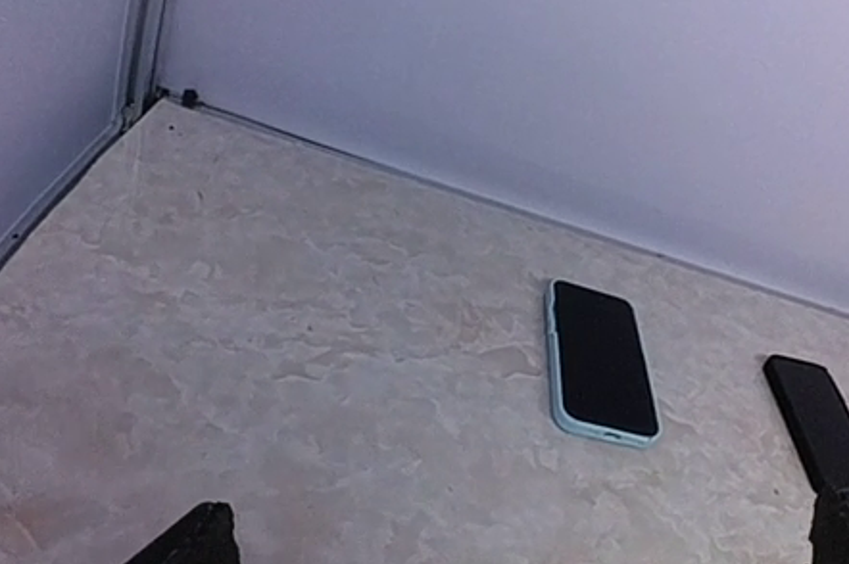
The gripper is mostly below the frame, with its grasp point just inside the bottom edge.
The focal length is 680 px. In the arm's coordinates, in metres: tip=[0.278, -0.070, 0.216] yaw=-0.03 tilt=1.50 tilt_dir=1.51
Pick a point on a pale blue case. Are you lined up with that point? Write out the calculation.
Pale blue case: at (567, 423)
Going straight down, the gripper lands: below the image
Gap right in the image ≈ 0.115 m
Gap up in the image ≈ 0.231 m
Image right, in the arm's axes = (cos(yaw), sin(yaw)) = (cos(-0.03), sin(-0.03)) = (1.000, -0.030)
Image up, in the arm's axes = (-sin(yaw), cos(yaw)) = (0.030, 1.000)
Move = gap right · image right + gap up · image up = 0.115 · (1.000, -0.030) + 0.231 · (0.030, 1.000) = (0.122, 0.228) m
Goal = tip + move = (0.278, -0.070) + (0.122, 0.228) = (0.400, 0.158) m
Distance to move = √(0.122² + 0.228²) = 0.259 m
Lined up (within 0.02 m)? 0.259 ≥ 0.02, so no
